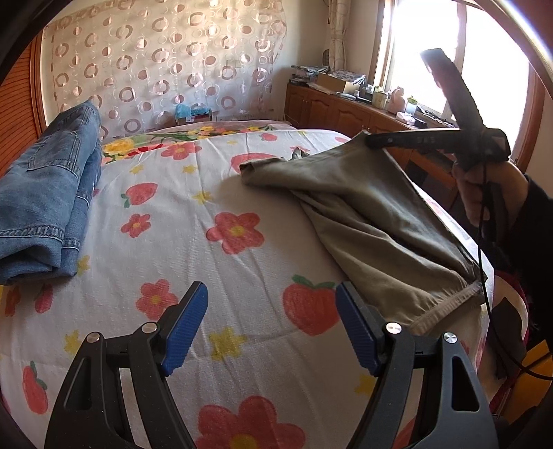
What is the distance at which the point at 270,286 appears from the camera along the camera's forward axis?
0.165 m

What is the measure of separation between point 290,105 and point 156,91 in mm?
1217

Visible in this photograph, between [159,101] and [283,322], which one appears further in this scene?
[159,101]

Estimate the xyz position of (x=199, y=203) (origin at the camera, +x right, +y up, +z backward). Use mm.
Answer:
(-79, 32, -225)

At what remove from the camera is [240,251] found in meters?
0.186

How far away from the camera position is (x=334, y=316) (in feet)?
0.495

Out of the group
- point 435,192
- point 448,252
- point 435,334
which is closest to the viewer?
point 435,334

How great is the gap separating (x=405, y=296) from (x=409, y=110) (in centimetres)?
151.2

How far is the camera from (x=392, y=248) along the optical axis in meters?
0.171

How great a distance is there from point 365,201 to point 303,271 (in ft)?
0.342

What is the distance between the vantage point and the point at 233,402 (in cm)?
10.0

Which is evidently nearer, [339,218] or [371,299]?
[371,299]

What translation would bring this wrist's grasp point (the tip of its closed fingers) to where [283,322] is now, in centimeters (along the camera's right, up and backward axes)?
(0.9, -3.0, -1.4)

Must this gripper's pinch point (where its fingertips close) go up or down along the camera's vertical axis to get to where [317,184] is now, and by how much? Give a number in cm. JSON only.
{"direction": "up", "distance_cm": 8.7}

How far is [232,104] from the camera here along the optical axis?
163.0cm

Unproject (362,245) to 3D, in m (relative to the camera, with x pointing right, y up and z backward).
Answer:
(0.083, -0.012, -0.184)

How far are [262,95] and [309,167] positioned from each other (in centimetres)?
185.3

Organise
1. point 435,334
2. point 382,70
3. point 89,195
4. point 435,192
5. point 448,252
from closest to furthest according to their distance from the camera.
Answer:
point 435,334
point 448,252
point 89,195
point 435,192
point 382,70

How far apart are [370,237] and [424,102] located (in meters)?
1.703

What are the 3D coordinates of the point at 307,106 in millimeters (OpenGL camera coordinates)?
(309, 1079, -1589)

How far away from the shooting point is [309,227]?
0.217m

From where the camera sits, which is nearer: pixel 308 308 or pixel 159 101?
pixel 308 308

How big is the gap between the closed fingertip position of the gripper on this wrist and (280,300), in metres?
0.033

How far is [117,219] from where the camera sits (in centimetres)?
19.4

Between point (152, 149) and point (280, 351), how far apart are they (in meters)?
1.077

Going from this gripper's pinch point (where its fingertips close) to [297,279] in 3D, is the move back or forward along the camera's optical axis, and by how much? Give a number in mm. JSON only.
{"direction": "forward", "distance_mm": 42}

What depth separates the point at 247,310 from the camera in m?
0.149
